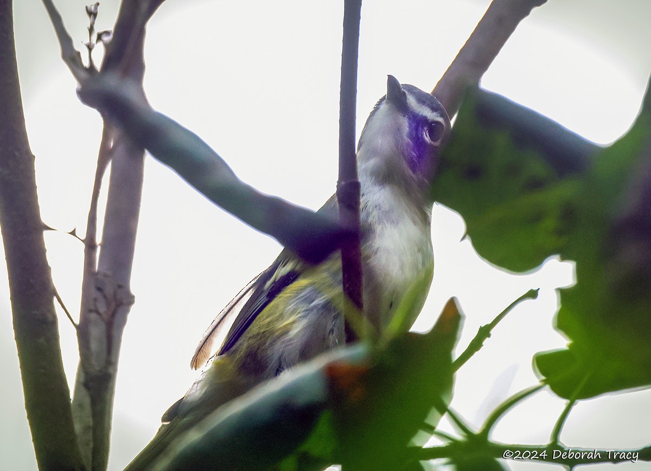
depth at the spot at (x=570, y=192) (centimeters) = 21
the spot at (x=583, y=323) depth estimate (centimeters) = 22
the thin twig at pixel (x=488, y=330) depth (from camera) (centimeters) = 22
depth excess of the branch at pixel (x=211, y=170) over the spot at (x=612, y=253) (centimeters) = 6
